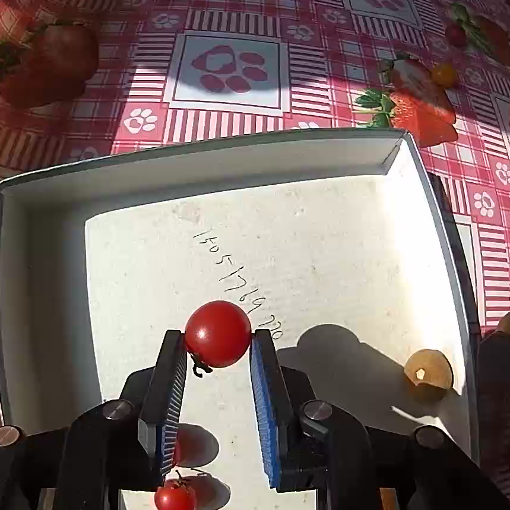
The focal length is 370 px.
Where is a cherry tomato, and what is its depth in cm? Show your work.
Location: (218, 334)
Endpoints: (207, 302), (228, 366)
Span in the image = √((228 − 207)² + (366 − 302)²) = 67 px
True span ≈ 2.2 cm
Distance from the camera = focal length × true span / span in the image = 370 × 2.2 / 67 = 12.1 cm
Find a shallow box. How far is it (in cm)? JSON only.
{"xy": [191, 165], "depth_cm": 17.0}
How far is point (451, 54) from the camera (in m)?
0.232
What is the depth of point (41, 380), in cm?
15.6
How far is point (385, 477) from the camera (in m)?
0.061
